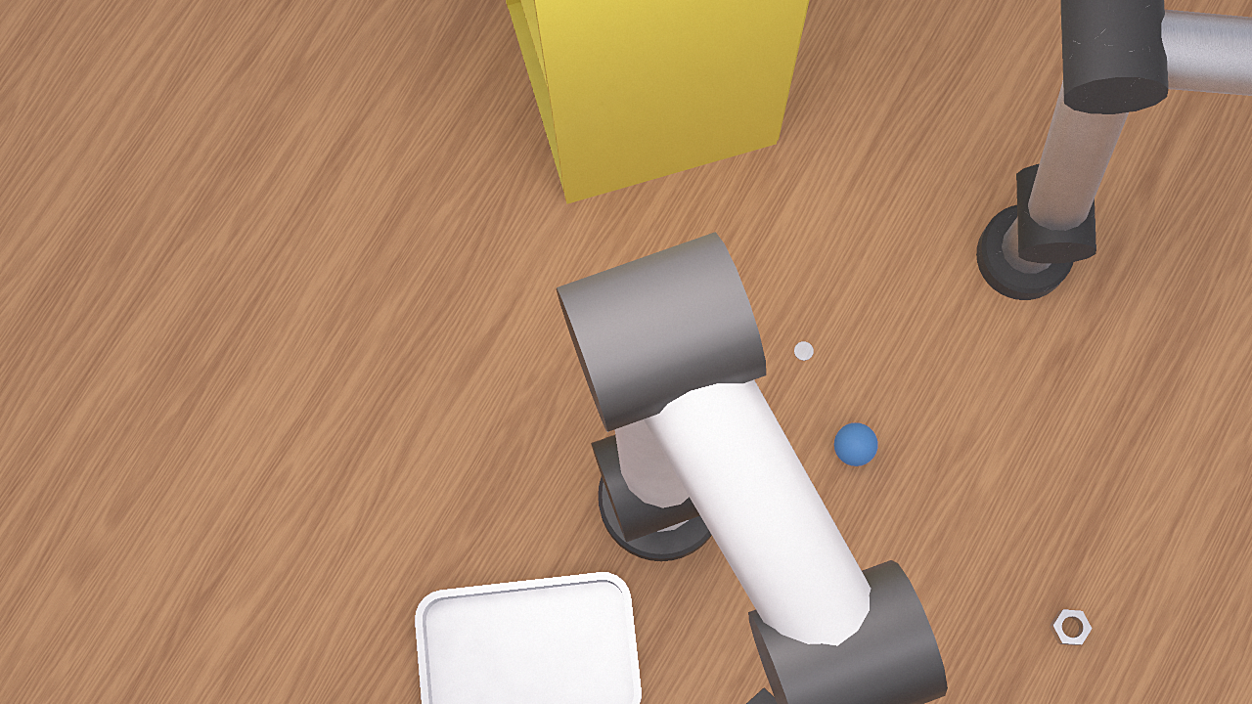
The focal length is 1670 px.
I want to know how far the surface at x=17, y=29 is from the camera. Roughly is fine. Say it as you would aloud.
One hundred seventy-seven centimetres
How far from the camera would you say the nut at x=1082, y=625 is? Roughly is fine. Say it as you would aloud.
One hundred sixty centimetres
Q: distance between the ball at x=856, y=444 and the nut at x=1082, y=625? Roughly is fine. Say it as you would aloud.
Twenty-eight centimetres
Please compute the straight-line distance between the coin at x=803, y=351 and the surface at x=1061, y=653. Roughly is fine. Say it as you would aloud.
Thirty-nine centimetres
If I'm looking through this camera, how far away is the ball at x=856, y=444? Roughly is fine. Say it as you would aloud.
One hundred sixty-two centimetres
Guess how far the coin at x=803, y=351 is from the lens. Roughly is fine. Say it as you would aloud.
One hundred sixty-eight centimetres
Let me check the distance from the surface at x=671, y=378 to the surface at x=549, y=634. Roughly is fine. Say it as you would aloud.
Seventy centimetres
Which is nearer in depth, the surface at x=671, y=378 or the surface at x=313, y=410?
The surface at x=671, y=378
